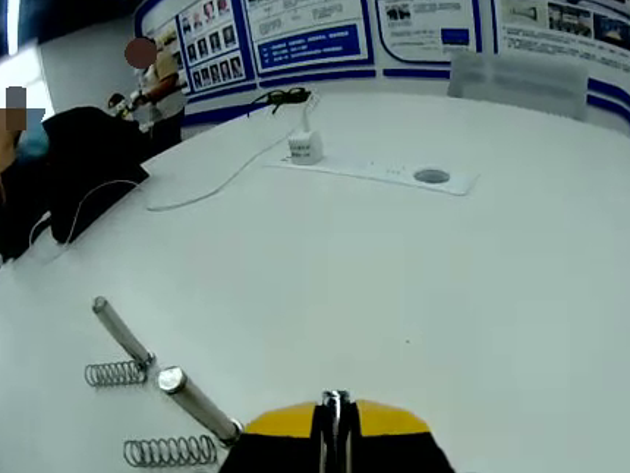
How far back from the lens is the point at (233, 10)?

7.4 ft

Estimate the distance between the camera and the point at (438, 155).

1.2 ft

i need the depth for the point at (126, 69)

11.4 ft

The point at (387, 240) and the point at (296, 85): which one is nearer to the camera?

the point at (387, 240)

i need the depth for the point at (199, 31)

8.7 ft

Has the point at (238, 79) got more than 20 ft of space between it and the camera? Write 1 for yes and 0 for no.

0

